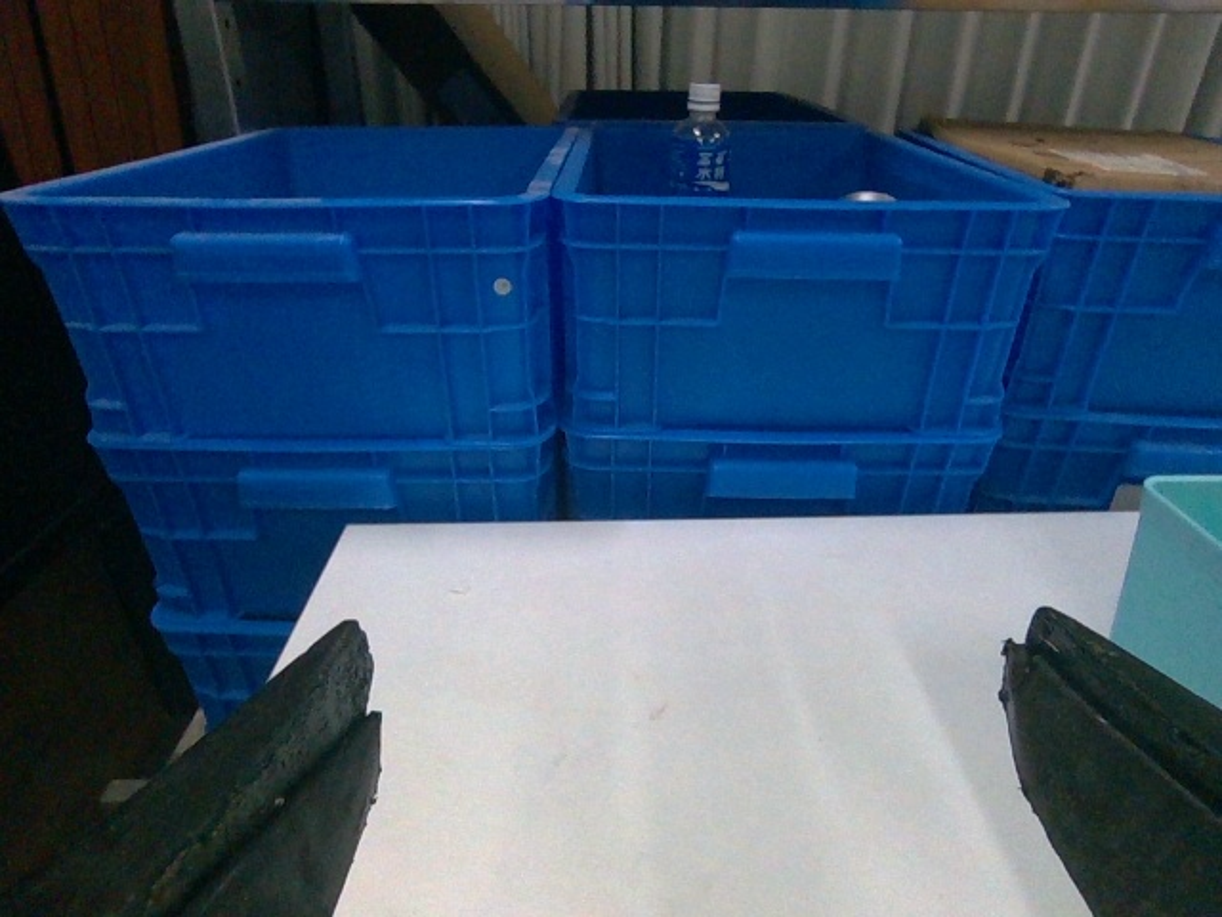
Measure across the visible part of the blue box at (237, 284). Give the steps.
Physical size: about 30.2 cm
Endpoints: (50, 284), (548, 284)
Size in pixels = 548 - 50 = 498 px
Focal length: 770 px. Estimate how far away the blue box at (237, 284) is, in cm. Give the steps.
Distance from the camera = focal length * physical size / size in pixels = 770 * 30.2 / 498 = 46.7 cm
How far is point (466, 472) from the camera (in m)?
0.53
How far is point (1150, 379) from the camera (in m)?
0.56
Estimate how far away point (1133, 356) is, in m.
0.55
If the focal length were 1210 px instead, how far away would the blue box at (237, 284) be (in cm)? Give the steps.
Distance from the camera = focal length * physical size / size in pixels = 1210 * 30.2 / 498 = 73.4 cm
